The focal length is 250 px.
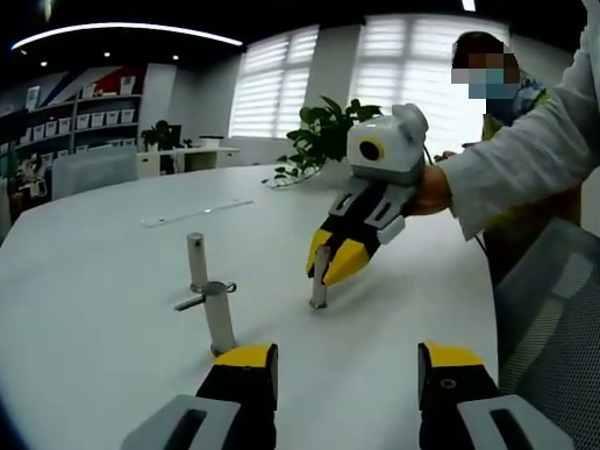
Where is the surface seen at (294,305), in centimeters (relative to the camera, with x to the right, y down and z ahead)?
(-0.7, 8.5, 25.1)

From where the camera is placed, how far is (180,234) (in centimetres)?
39.9

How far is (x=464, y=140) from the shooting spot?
1.824 metres

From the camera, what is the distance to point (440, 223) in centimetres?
61.9

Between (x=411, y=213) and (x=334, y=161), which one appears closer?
(x=411, y=213)

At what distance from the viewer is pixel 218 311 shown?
16.3cm

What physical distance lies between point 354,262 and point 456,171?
0.179 metres

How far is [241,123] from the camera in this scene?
3.863m

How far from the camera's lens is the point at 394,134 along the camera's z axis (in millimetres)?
207

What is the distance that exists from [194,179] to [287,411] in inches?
35.75

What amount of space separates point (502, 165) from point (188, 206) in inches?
24.51

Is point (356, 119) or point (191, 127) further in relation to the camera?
point (191, 127)

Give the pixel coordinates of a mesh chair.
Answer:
(583, 327)

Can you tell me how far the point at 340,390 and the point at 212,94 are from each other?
5.309 m

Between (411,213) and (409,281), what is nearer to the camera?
(411,213)

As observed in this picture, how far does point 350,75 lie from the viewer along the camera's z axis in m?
2.425

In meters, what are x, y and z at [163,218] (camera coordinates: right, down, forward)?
(-0.297, -0.018, 0.470)

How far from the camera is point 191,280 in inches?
10.83
